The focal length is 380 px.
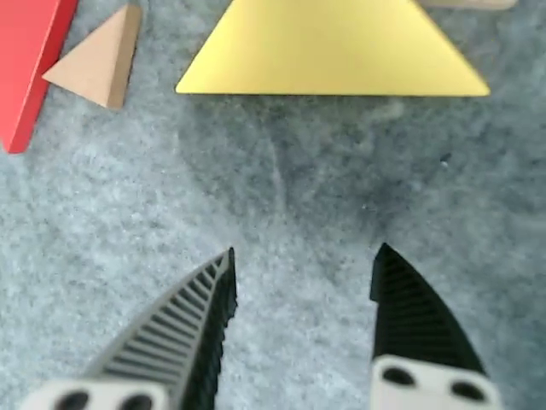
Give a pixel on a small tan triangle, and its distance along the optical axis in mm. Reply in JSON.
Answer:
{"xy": [98, 55], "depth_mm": 141}

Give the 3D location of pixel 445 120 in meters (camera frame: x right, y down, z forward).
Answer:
(0.054, -0.028, 0.122)

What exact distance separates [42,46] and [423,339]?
0.17 m

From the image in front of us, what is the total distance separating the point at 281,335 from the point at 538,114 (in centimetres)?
11.9

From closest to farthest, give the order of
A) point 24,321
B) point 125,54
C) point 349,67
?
point 349,67
point 125,54
point 24,321

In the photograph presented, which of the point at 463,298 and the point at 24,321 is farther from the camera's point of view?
the point at 24,321

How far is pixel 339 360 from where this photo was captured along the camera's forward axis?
0.16 meters

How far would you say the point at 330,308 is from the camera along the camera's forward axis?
0.496ft

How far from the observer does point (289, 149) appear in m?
0.14

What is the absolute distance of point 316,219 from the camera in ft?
0.47

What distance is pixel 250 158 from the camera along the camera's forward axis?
14.3 centimetres

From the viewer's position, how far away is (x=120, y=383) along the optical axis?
0.07 meters

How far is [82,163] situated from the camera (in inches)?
6.45

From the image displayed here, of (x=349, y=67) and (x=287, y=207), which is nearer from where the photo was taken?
(x=349, y=67)

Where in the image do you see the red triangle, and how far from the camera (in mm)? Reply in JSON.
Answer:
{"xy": [26, 60], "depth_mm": 152}

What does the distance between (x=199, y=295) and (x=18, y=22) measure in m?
0.13

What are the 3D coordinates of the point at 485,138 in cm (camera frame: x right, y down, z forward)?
(6.6, -2.2, 12.0)

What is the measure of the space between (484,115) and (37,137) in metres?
0.17

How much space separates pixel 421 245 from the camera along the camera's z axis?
13.5 cm
